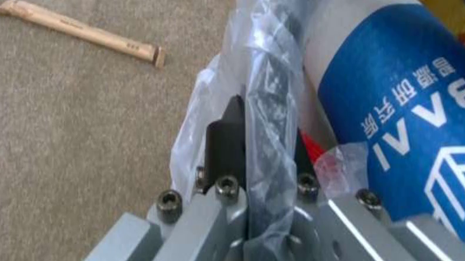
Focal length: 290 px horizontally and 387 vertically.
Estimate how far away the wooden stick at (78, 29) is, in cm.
43.2
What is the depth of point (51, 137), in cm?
38.3
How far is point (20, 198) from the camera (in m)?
0.349
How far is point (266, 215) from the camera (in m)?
0.099
